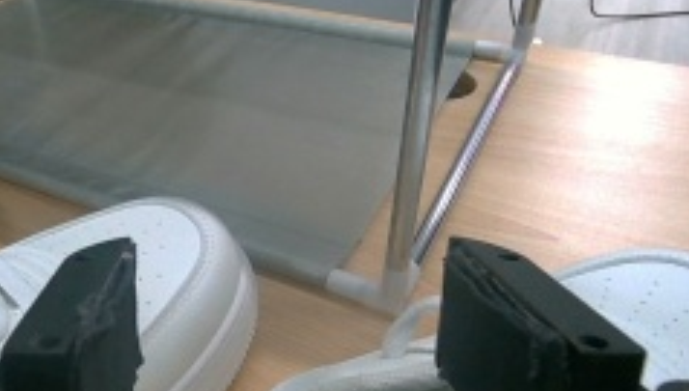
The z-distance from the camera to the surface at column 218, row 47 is 481 mm.
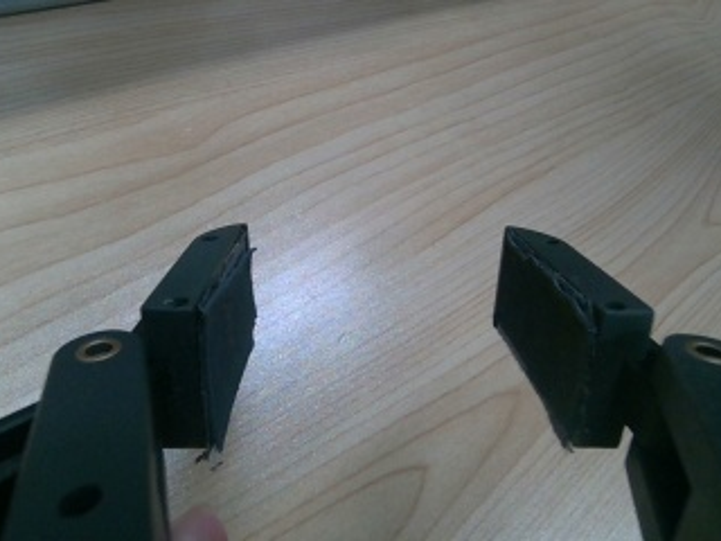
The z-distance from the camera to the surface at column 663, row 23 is 310 mm.
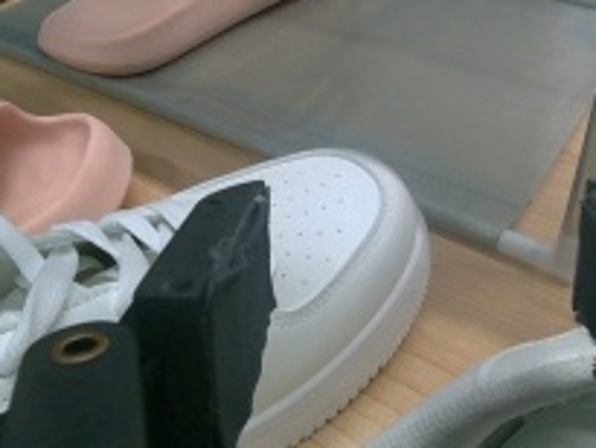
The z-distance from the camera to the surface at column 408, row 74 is 384 mm.
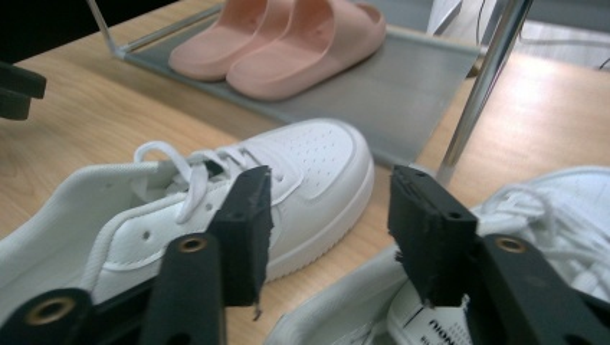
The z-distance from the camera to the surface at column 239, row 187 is 91 mm.
